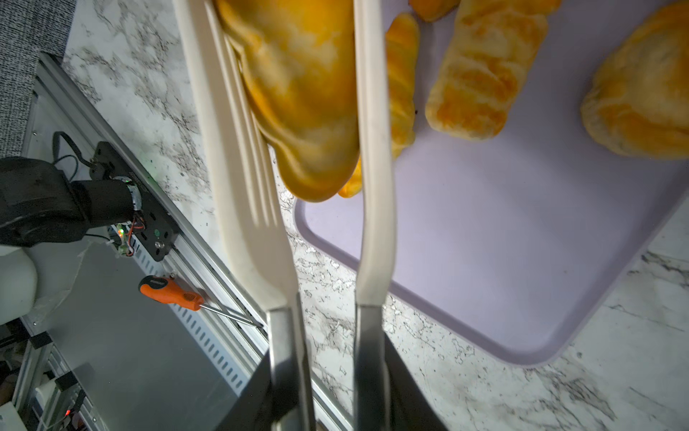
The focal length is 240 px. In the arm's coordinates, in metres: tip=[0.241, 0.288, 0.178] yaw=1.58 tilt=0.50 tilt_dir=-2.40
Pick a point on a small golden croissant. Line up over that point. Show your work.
Small golden croissant: pixel (501, 29)
Going straight down, the gripper lands at: (331, 344)
Offset right in the image ~ 0.079 m
Offset up in the image ~ 0.154 m
Image right, in the arm's axes = (cos(yaw), sin(yaw)) = (cos(1.58), sin(1.58)) = (-0.009, 1.000)
Image up, in the arm's axes = (-sin(yaw), cos(yaw)) = (-1.000, -0.009)
Move = offset right * image right + offset up * image up = 0.079 * (-0.009, 1.000) + 0.154 * (-1.000, -0.009) = (-0.155, 0.078) m
Goal = tip + move = (0.241, 0.288) + (-0.155, 0.078) = (0.086, 0.366) m
Distance to move = sqrt((-0.155)**2 + 0.078**2) = 0.174 m
Lined up before the move (within 0.02 m)? 0.174 >= 0.02, so no
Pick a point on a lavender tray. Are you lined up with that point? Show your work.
Lavender tray: pixel (529, 214)
Going straight down, the gripper lands at: (331, 344)
Offset right in the image ~ 0.118 m
Offset up in the image ~ 0.034 m
Image right, in the arm's axes = (cos(yaw), sin(yaw)) = (cos(1.58), sin(1.58)) = (-0.009, 1.000)
Image up, in the arm's axes = (-sin(yaw), cos(yaw)) = (-1.000, -0.009)
Move = offset right * image right + offset up * image up = 0.118 * (-0.009, 1.000) + 0.034 * (-1.000, -0.009) = (-0.035, 0.118) m
Goal = tip + move = (0.241, 0.288) + (-0.035, 0.118) = (0.206, 0.406) m
Distance to move = sqrt((-0.035)**2 + 0.118**2) = 0.123 m
Lined up (within 0.02 m)? 0.123 >= 0.02, so no
